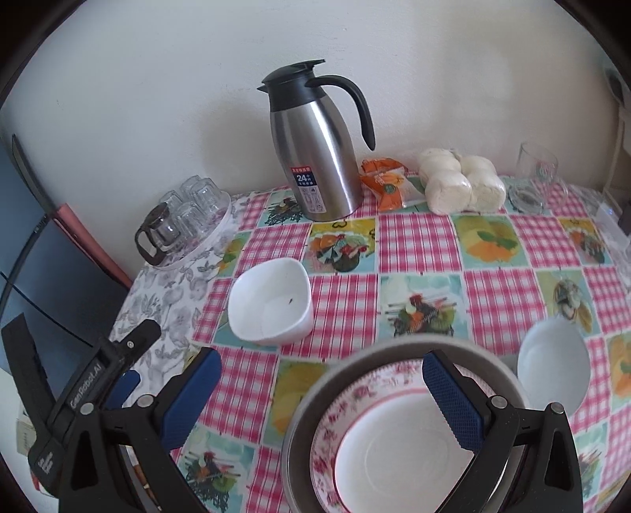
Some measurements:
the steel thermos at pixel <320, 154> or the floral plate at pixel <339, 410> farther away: the steel thermos
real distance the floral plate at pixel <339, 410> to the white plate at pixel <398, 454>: 3.0 inches
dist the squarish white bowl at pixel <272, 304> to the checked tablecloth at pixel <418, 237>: 9.6 inches
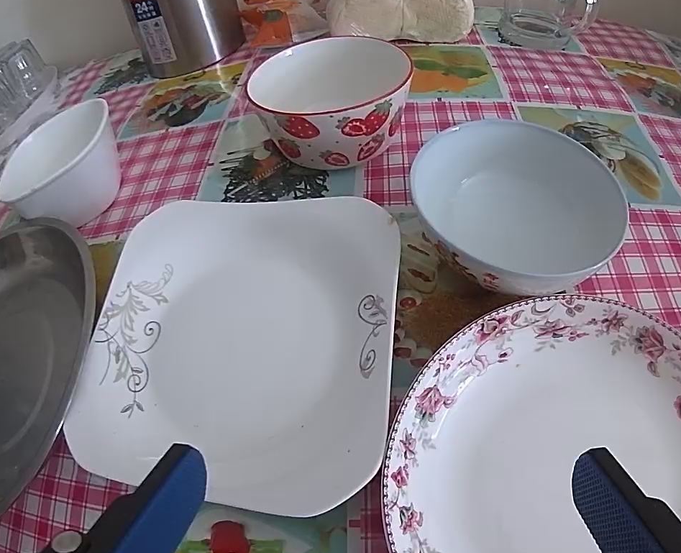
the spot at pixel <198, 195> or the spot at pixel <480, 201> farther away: the spot at pixel <198, 195>
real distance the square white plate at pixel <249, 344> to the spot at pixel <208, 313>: 1.3 inches
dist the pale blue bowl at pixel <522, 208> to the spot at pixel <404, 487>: 6.4 inches
